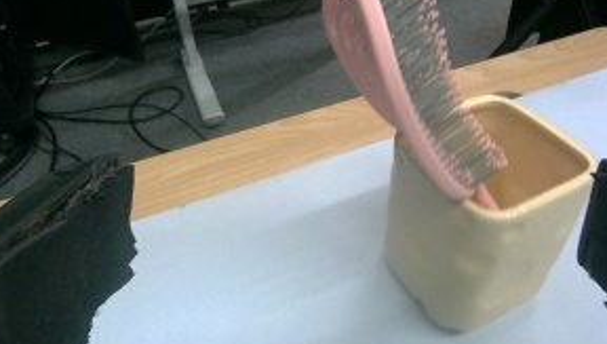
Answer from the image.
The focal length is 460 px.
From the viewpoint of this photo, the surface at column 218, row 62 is 1763 millimeters away.
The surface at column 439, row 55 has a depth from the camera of 168 millimeters.
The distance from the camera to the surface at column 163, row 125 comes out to 1495 millimeters.
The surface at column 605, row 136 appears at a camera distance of 407 millimeters.
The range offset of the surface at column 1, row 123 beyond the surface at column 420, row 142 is 1163 millimeters.
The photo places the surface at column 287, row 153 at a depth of 441 millimeters.
